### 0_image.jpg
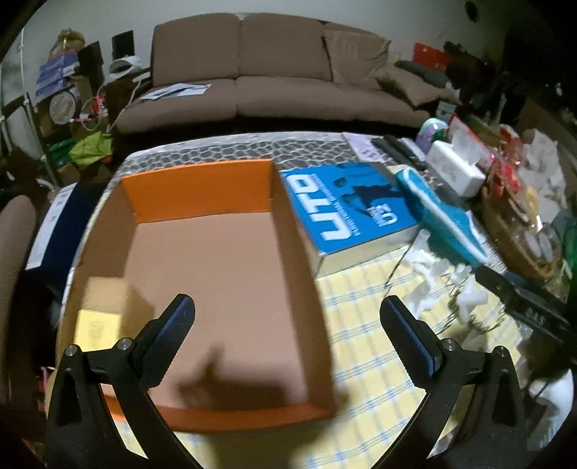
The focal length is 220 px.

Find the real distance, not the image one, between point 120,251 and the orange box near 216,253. approx. 0.144 m
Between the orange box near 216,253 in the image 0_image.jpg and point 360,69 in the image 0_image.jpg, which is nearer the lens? the orange box near 216,253 in the image 0_image.jpg
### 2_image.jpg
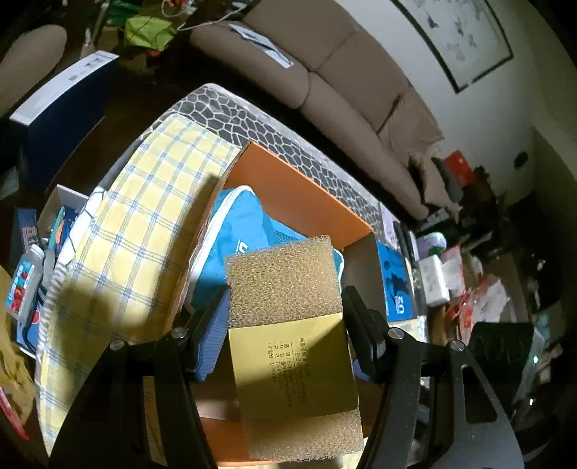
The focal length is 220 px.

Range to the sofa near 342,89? approx. 1.205 m
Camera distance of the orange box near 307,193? approx. 0.284 m
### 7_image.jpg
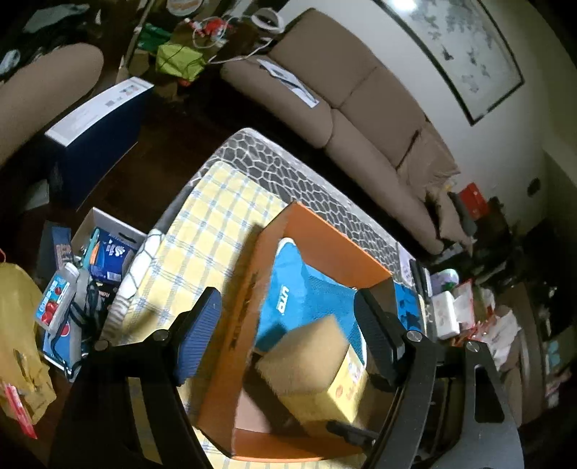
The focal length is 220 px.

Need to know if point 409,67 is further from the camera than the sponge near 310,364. yes
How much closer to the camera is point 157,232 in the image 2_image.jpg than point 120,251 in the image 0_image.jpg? 0.039 m
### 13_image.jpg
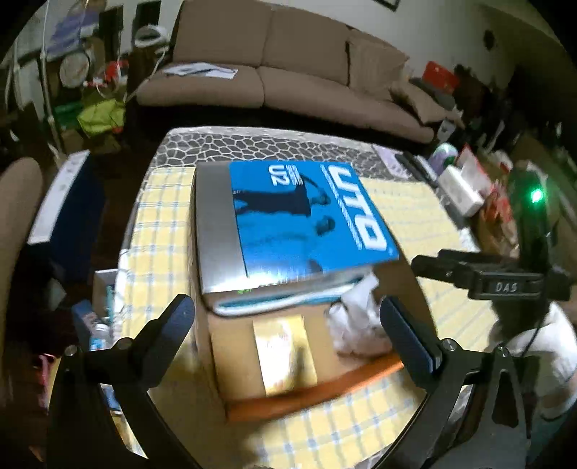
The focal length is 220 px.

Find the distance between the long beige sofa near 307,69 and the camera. approx. 1.196 m
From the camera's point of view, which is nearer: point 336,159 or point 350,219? point 350,219
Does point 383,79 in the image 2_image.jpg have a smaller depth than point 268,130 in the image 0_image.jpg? no
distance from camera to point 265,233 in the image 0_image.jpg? approx. 0.321 m
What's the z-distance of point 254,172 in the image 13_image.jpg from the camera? approx. 0.260 m
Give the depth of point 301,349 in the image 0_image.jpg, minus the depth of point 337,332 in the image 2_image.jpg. 0.119 m
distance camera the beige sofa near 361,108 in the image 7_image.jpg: approx. 1.262 m
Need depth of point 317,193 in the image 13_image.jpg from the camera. approx. 0.264 m
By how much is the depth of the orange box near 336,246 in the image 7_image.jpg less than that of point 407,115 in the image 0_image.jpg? 0.726 m
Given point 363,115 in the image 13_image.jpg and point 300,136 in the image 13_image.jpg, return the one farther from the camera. point 363,115 in the image 13_image.jpg
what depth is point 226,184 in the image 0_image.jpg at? approx. 0.300 m
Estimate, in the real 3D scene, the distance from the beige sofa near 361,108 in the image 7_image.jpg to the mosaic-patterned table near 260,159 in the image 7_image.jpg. approx. 1.191 m
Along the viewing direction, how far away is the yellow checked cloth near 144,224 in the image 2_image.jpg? approx. 0.199 m
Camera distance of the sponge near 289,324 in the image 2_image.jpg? approx. 0.095 m
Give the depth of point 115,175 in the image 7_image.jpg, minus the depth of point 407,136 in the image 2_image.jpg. -0.801 m
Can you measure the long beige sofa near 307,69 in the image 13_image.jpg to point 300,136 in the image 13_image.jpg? approx. 1.053 m
